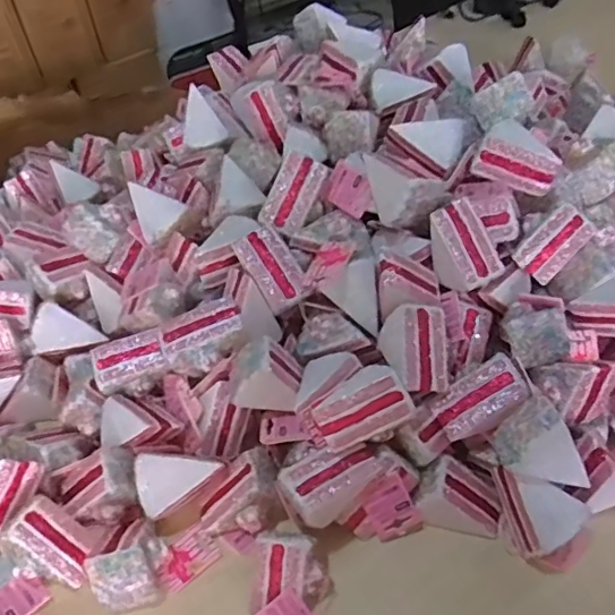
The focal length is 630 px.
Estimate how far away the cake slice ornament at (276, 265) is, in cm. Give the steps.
Edges: (248, 232), (298, 304)
Actual size ≈ 9.8 cm
Apparent size = √((298 - 248)² + (304 - 232)²) = 88 px
Distance from the camera = focal length × actual size / apparent size = 630 × 9.8 / 88 = 70.2 cm
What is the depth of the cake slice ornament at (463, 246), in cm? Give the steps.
Edges: (438, 208), (479, 289)
Actual size ≈ 9.9 cm
Apparent size = √((479 - 438)² + (289 - 208)²) = 91 px
Distance from the camera = focal length × actual size / apparent size = 630 × 9.9 / 91 = 68.5 cm
